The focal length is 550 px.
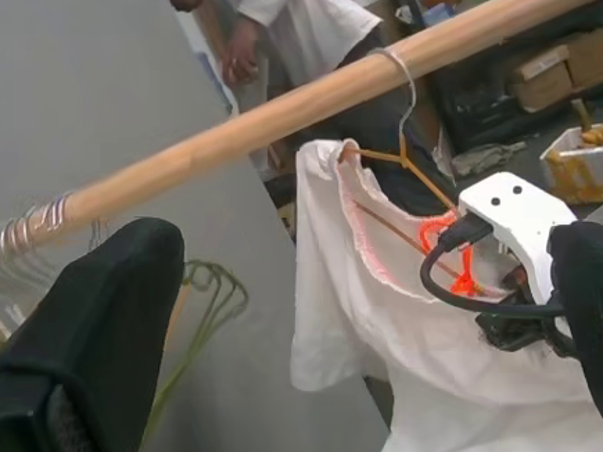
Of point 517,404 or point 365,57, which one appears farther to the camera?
point 517,404

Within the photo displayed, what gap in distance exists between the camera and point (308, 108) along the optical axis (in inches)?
13.88

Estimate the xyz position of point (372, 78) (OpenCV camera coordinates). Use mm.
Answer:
(43, -91, 330)

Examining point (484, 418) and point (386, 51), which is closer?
point (386, 51)

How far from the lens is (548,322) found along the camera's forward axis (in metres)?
0.298

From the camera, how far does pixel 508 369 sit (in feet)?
1.359

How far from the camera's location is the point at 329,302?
485mm

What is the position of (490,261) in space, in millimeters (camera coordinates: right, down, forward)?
(126, 24, 364)

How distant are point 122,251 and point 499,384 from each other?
0.399 m

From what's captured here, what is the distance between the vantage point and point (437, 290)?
1.140ft

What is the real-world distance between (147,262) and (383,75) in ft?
0.889

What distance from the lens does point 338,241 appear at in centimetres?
45.2

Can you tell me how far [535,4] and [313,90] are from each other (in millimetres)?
141

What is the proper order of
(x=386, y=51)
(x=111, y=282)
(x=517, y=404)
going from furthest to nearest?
1. (x=517, y=404)
2. (x=386, y=51)
3. (x=111, y=282)

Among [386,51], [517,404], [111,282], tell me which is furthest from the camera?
[517,404]

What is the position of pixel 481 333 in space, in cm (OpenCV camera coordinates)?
(13.3, 7.9, 40.2)

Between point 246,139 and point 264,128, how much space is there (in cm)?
1.8

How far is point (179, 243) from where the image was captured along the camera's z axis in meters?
0.104

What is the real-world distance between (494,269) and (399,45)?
160 millimetres

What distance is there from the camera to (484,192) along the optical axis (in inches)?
12.97

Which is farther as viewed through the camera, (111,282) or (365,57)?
(365,57)

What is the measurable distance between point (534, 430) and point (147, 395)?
41.4 centimetres

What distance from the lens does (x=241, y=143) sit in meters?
0.387
